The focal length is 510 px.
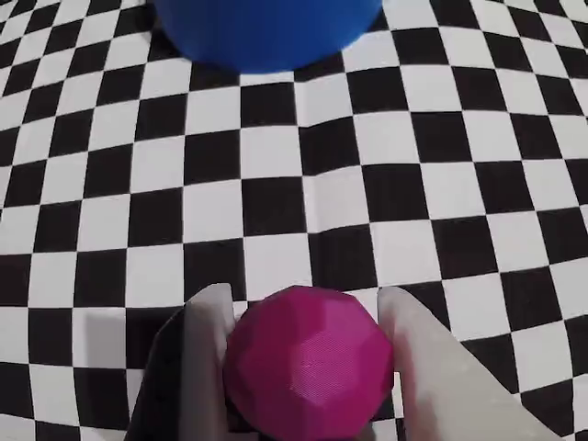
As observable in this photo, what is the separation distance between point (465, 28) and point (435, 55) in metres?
0.024

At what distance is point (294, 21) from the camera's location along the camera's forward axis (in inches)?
6.24

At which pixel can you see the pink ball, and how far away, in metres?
[309, 364], 0.086 metres

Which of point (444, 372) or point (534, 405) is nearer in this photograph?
point (444, 372)

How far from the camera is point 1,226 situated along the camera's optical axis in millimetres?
155

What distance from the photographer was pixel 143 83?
181 mm

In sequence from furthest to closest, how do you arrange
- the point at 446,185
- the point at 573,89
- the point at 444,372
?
the point at 573,89
the point at 446,185
the point at 444,372

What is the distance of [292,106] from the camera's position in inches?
6.96

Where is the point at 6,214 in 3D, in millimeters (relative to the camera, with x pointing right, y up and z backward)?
(-126, 1, -157)

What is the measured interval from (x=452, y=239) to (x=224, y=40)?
103 millimetres

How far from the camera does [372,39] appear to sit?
0.185 metres

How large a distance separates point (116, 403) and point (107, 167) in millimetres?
84

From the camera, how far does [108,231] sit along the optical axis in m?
0.156

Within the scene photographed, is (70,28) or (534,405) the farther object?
(70,28)

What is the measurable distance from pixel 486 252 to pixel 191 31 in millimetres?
128

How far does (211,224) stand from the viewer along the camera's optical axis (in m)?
0.158

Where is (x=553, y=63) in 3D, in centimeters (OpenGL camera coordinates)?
(9.7, 6.7, -19.1)

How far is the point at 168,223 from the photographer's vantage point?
0.517ft
